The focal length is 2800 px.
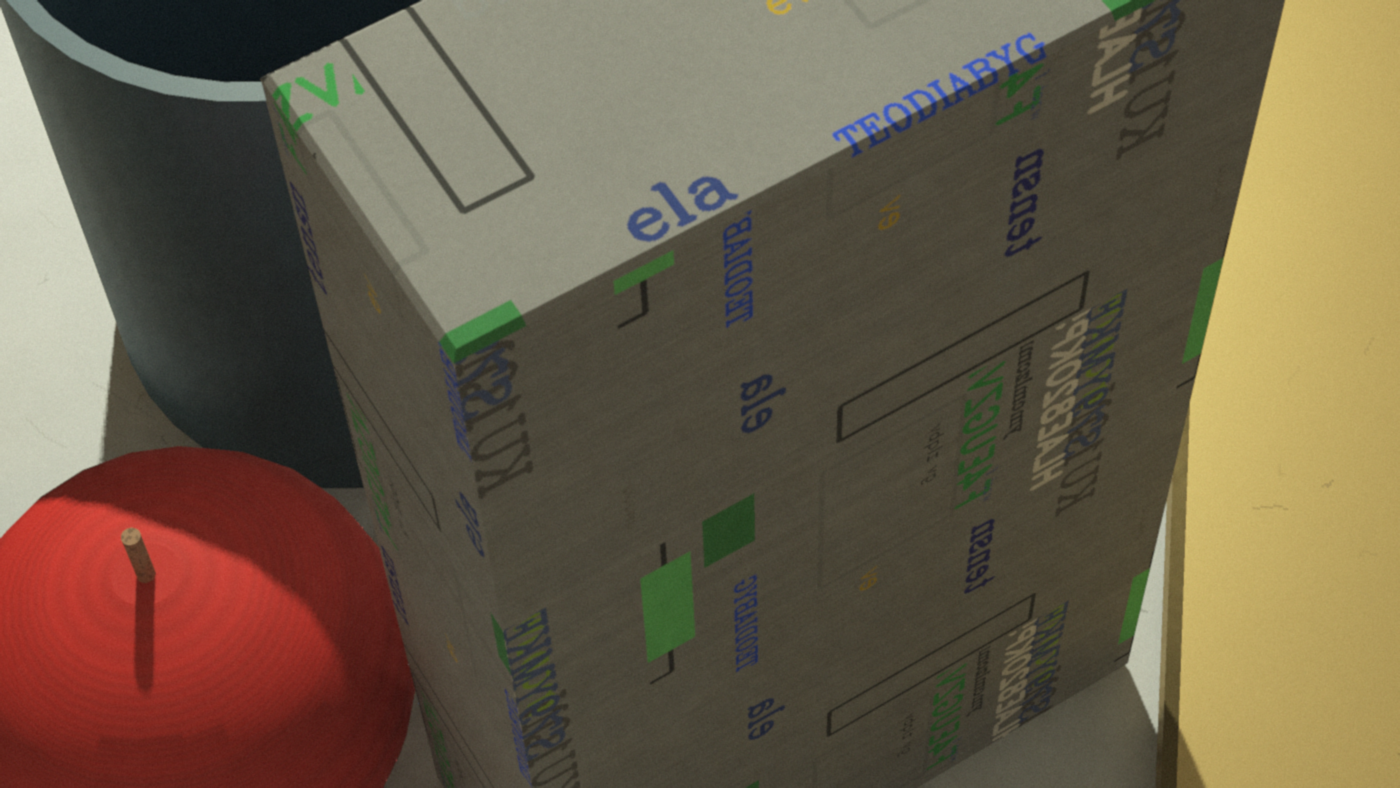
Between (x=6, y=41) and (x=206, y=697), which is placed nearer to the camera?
(x=206, y=697)

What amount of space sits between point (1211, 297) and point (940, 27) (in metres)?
0.077

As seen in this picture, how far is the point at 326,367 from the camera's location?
15.96 inches

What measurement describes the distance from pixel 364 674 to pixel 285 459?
6.8cm

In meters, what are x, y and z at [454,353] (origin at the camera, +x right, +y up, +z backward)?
(-0.022, 0.004, -0.251)

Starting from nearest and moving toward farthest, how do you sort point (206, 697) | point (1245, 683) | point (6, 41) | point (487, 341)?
point (487, 341), point (206, 697), point (1245, 683), point (6, 41)

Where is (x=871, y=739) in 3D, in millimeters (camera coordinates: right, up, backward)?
(23, -47, -381)

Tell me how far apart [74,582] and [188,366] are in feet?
0.200

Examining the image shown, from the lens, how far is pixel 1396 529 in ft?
1.356

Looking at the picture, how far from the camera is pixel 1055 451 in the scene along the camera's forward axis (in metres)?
0.341

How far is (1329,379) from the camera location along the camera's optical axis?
42.7 cm

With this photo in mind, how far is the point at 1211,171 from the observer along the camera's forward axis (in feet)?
1.005

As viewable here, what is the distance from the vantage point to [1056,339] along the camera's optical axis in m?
0.317

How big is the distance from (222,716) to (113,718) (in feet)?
0.045

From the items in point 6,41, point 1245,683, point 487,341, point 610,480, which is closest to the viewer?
point 487,341

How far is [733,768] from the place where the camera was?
361mm

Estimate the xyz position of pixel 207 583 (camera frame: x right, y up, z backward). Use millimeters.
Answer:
(-64, -24, -362)

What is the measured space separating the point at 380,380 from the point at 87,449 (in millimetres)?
163

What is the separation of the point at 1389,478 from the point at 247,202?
17.4 cm

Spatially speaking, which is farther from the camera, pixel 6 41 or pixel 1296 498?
pixel 6 41

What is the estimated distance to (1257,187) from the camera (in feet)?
1.465

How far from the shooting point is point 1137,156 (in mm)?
294
